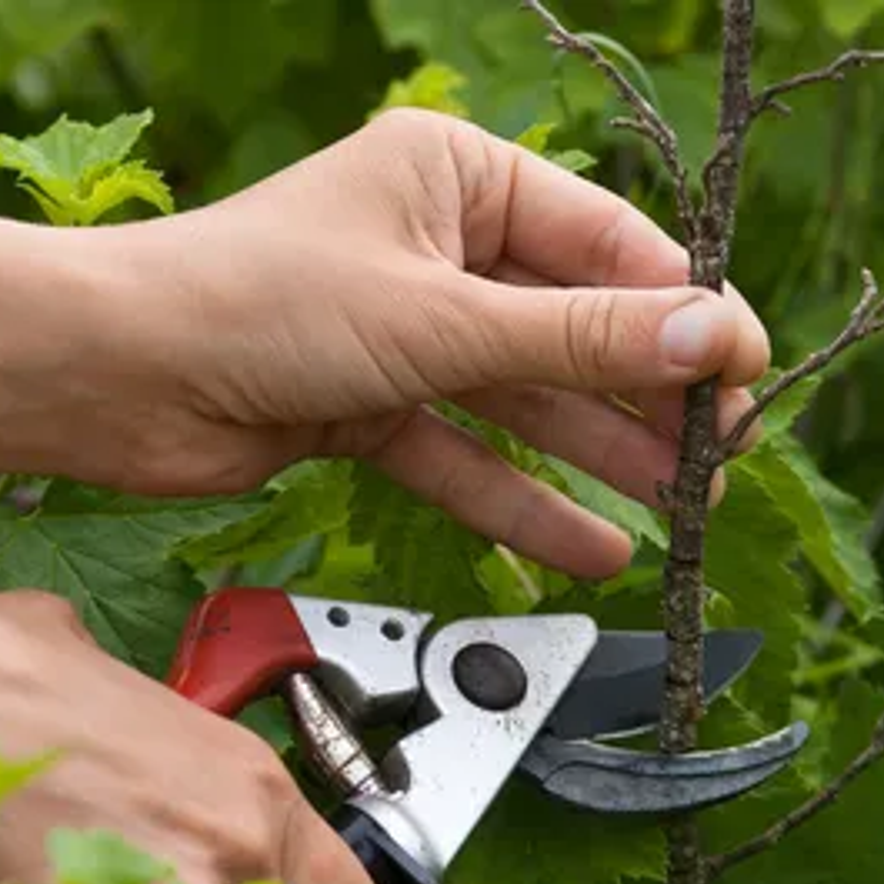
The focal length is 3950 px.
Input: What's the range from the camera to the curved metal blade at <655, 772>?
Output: Looking through the camera, the curved metal blade at <655, 772> is about 81.5 cm away.
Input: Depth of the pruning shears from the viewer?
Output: The pruning shears appear at a camera distance of 80.8 cm.
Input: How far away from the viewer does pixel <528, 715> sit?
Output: The distance between the camera and pixel <528, 715> comes out to 81.3 cm.
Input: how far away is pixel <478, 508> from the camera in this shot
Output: The distance from the camera to pixel <478, 508> is 88.1 cm.
